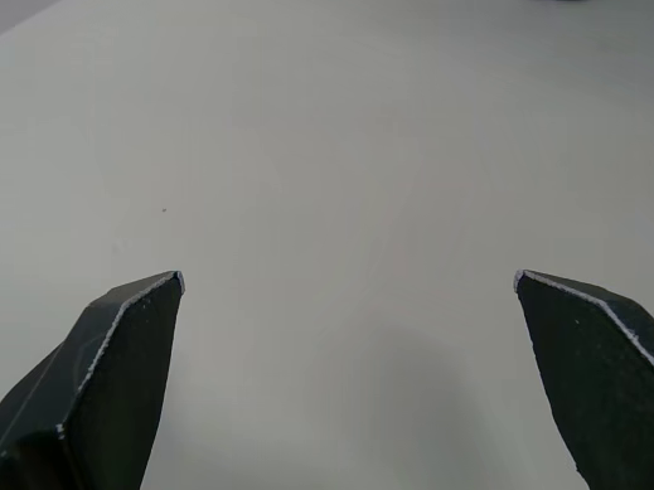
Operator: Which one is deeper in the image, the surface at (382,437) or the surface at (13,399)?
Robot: surface at (382,437)
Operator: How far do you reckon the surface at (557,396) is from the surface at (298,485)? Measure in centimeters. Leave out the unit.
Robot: 5.4
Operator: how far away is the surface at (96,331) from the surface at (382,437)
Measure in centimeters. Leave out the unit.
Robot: 6.8
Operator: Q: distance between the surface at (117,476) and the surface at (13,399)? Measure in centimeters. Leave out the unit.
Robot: 1.8
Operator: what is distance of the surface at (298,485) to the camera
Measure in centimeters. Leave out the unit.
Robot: 10.1
